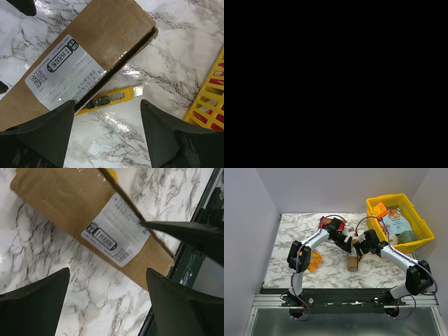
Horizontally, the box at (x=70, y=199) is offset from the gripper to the left.
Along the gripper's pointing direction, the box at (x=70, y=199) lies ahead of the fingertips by 4 centimeters.
